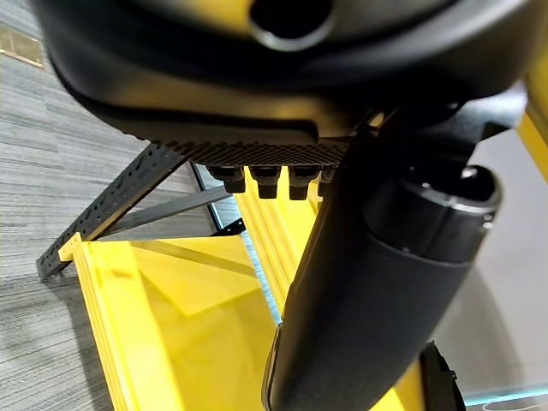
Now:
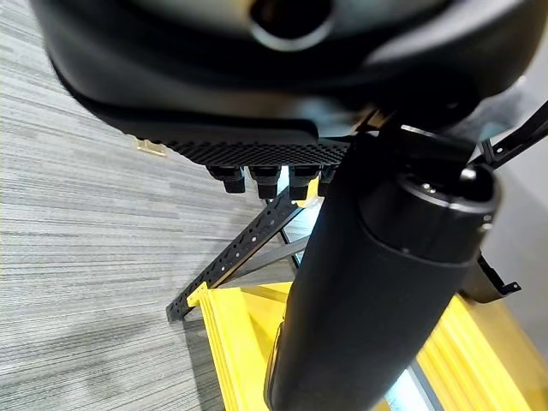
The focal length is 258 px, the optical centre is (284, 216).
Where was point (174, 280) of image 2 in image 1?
[48, 228]
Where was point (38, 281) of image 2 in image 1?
out of view
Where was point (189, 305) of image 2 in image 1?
[61, 259]
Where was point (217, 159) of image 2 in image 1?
on the gripper
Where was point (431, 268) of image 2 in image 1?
on the gripper
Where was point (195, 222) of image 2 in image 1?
[83, 159]
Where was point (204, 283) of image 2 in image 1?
[77, 234]
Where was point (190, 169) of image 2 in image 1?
hidden
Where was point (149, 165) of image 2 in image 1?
[16, 77]
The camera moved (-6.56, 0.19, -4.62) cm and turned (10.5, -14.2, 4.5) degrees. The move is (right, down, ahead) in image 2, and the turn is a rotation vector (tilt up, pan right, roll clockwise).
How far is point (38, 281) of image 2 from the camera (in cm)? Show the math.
Same point in image 1: out of view, so can't triangulate
Depth by eye ≈ 56.3 cm
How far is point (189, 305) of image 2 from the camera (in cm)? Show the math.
Same point in image 1: (61, 259)
Lens distortion: small
With the camera's turn undone = (61, 259) rotated by (-10.5, 14.2, -4.5) degrees = (152, 312)
Parallax in x = 152 - 189 = -37 px
Pixels from centre = 152 - 284 = -132 px
Depth = (focal length * move right - pixels from centre * move ahead) / parallax = (258 * (-6.56) - (-132) * (-4.62)) / (-37) = (-1692.48 - 609.84) / (-37) = -2302.32 / (-37) = 62.2 cm
